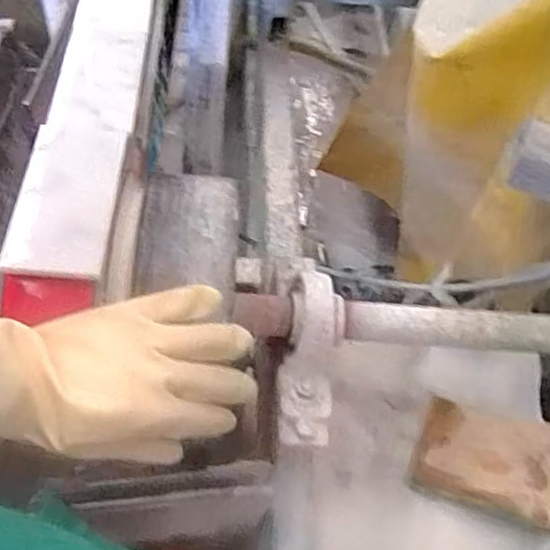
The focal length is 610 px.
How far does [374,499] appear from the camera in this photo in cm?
74.3

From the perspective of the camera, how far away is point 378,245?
1514mm

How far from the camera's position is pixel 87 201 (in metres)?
0.476

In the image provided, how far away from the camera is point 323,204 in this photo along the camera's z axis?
1567 millimetres

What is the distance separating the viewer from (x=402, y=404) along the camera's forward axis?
2.685ft

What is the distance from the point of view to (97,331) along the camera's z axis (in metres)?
0.445

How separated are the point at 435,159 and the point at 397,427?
370mm

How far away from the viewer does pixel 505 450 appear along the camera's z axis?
2.469 ft

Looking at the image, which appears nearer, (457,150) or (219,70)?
(457,150)

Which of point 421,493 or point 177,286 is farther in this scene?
point 421,493

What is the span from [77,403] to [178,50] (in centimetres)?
63.1

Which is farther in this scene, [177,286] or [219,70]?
[219,70]

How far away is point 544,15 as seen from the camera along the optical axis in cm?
62.4

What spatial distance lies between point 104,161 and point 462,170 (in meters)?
0.515

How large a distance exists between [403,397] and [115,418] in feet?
1.628

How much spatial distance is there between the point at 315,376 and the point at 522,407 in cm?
32.9

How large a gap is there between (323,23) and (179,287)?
1.691 metres

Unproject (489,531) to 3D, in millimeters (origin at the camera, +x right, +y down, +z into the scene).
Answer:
(237, 286, 703)

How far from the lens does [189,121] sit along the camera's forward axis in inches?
37.14

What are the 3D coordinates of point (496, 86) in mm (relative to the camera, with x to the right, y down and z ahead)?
(236, -202, 684)

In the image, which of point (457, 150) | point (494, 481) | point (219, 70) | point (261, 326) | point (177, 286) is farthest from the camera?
point (219, 70)

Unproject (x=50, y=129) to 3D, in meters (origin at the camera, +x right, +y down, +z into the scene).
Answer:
(-0.195, -0.126, 0.515)

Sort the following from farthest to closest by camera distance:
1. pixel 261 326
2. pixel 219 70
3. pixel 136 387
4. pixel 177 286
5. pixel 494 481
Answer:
1. pixel 219 70
2. pixel 494 481
3. pixel 261 326
4. pixel 177 286
5. pixel 136 387
